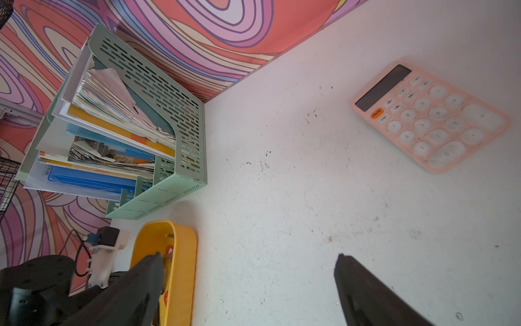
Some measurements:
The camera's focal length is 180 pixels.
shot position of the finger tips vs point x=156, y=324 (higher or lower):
Higher.
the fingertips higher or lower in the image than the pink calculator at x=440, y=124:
Lower.
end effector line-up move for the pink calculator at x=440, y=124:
Right: 9.1 inches, up: 1.1 inches.
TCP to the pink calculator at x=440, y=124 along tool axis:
6.3 inches.
